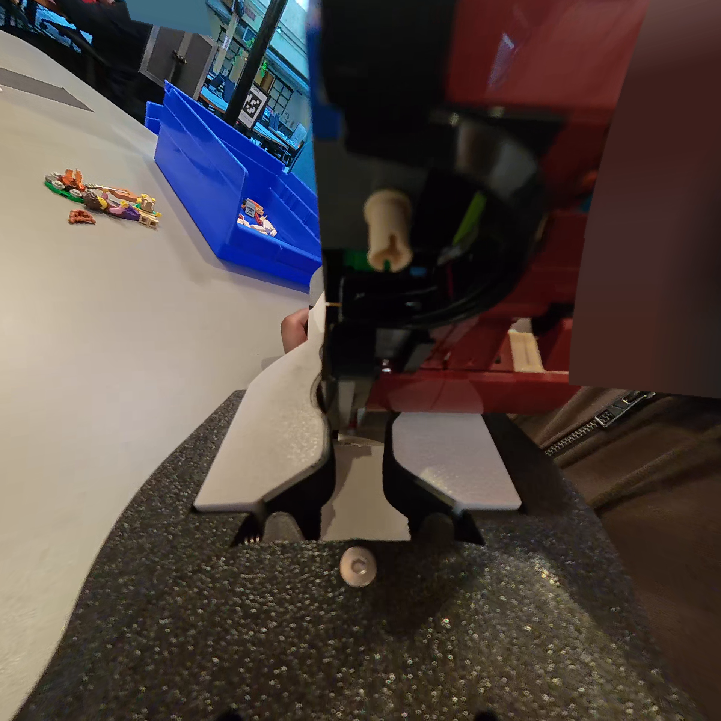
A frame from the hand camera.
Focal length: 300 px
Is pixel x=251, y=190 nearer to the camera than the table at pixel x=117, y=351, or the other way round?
The table at pixel x=117, y=351
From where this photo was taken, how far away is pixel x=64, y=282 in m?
0.197 metres
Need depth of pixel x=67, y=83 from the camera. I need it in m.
0.473 metres
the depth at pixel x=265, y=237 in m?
0.356 metres
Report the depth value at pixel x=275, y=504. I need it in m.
0.064 metres
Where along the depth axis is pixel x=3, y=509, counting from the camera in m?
0.109 metres
